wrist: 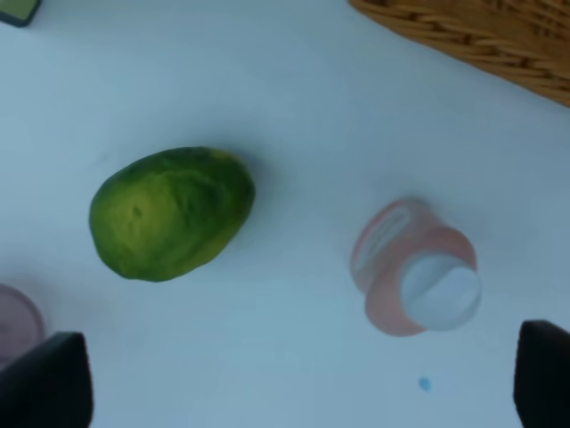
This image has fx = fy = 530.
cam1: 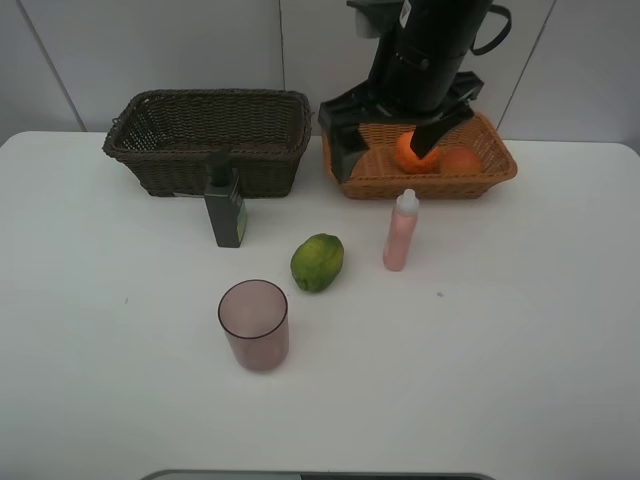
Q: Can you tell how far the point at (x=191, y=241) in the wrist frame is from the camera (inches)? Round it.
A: 10 in
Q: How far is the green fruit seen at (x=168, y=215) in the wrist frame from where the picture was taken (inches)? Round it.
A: 10 in
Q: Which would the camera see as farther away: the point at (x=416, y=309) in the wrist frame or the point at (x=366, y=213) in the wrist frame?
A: the point at (x=366, y=213) in the wrist frame
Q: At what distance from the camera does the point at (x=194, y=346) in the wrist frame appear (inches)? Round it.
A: 12 in
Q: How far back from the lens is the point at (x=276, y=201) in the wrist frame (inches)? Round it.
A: 12 in
